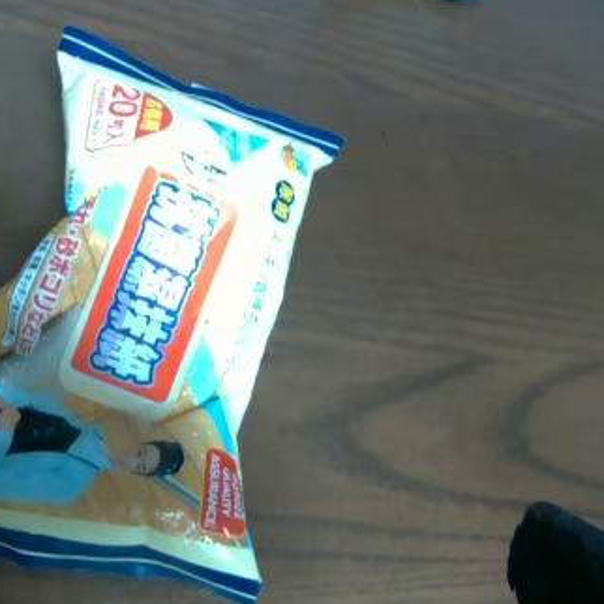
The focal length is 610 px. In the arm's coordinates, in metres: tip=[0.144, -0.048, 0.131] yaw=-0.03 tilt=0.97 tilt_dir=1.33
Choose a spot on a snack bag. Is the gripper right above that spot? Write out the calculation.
Snack bag: at (60, 451)
Going straight down, the gripper lands at: (99, 590)
Gap right in the picture ≈ -0.020 m
Gap up in the picture ≈ 0.040 m
Picture right, in the arm's axes = (cos(yaw), sin(yaw)) = (cos(-0.03), sin(-0.03)) = (1.000, -0.030)
Picture up, in the arm's axes = (-sin(yaw), cos(yaw)) = (0.030, 1.000)
Move = gap right × picture right + gap up × picture up = -0.020 × (1.000, -0.030) + 0.040 × (0.030, 1.000) = (-0.019, 0.041) m
New position = tip + move = (0.144, -0.048) + (-0.019, 0.041) = (0.125, -0.007) m
Length of the move = √((-0.019)² + 0.041²) = 0.045 m
Lined up (within 0.02 m)? 0.045 ≥ 0.02, so no
